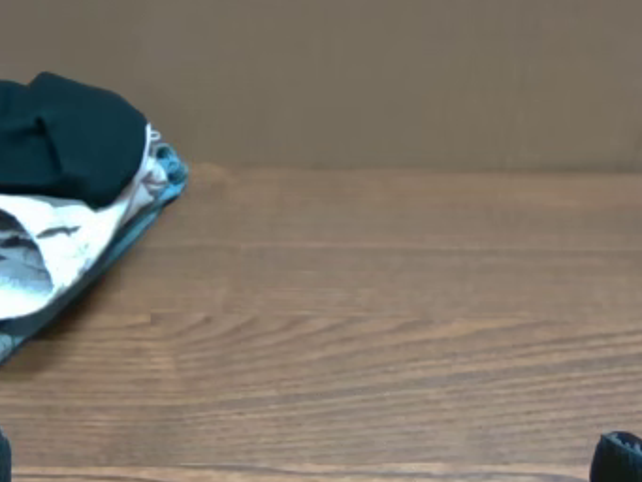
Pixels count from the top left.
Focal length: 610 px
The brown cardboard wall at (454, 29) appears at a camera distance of 0.558 meters.
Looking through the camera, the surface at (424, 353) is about 0.382 meters away.
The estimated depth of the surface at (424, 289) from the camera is 0.445 meters.
